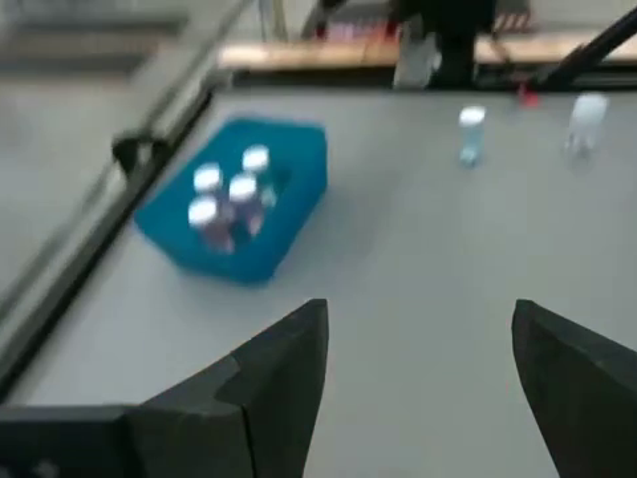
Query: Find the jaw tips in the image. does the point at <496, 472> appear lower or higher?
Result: Lower
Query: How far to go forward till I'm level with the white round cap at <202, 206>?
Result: About 0.301 m
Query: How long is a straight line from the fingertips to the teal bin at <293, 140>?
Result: About 0.417 m
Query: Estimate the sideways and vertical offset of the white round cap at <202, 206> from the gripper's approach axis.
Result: 0.184 m to the left / 0.052 m down
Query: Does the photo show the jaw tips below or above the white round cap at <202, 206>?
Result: Below
